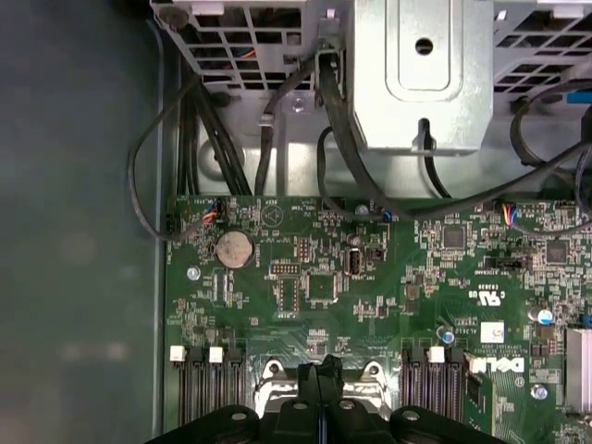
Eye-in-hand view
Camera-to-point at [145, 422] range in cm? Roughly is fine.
19 cm
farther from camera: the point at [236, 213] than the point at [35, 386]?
yes
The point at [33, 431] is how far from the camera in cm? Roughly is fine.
11 cm
